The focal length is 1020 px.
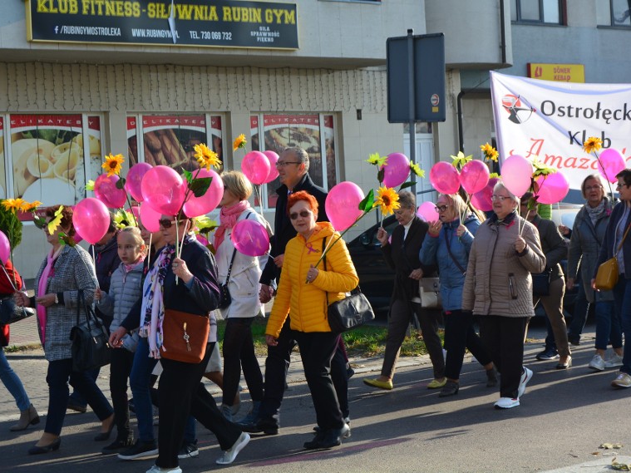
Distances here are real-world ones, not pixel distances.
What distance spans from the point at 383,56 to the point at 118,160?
1244 cm

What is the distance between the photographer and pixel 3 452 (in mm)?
7032

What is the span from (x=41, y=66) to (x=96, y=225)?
10.7 meters

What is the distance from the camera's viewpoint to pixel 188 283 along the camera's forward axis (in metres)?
5.85

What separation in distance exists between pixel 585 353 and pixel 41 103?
1065 centimetres

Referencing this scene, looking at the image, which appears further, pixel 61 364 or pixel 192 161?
pixel 192 161

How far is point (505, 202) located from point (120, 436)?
10.9 ft

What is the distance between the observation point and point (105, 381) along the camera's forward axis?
31.3ft

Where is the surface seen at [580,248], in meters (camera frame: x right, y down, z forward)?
(2.59, 0.11, 9.95)

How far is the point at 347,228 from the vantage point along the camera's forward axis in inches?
290

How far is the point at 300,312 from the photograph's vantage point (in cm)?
675

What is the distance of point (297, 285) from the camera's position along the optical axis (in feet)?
22.3

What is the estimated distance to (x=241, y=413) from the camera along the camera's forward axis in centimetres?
814

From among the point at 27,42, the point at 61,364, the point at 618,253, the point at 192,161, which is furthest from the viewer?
the point at 192,161

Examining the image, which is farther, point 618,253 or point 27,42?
point 27,42

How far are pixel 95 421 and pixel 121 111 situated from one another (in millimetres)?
10783

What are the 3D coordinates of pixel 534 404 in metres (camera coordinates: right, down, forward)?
(1.71, 1.31, 7.98)

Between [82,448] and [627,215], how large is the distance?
16.1 feet

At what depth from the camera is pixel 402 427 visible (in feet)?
24.2

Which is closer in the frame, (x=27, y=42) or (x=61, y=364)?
(x=61, y=364)

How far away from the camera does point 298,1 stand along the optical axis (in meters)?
18.4

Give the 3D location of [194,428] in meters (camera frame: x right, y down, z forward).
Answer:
(-0.81, 1.29, 6.80)

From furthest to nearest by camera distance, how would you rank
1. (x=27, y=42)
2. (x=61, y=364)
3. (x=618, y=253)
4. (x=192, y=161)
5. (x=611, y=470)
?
(x=192, y=161) > (x=27, y=42) > (x=618, y=253) > (x=61, y=364) > (x=611, y=470)
